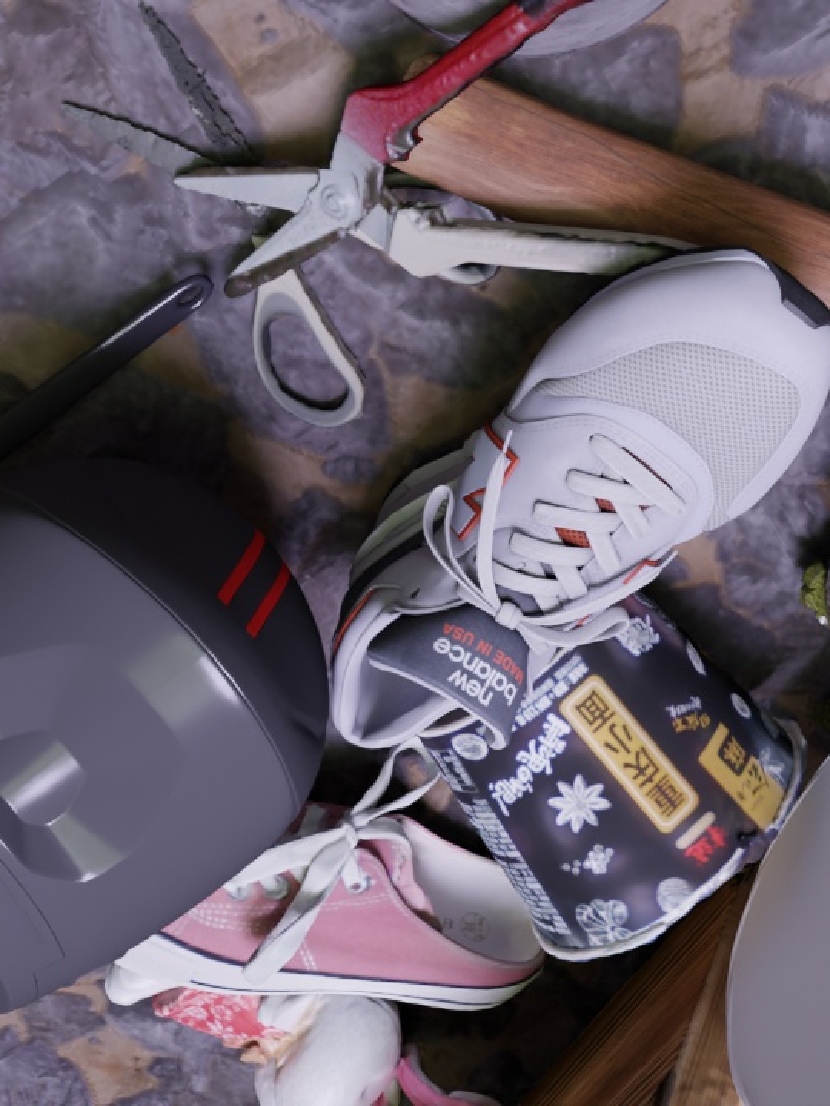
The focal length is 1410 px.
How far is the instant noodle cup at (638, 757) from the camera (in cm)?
57.0
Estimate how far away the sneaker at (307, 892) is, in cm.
61.6
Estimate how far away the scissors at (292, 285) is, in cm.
52.1
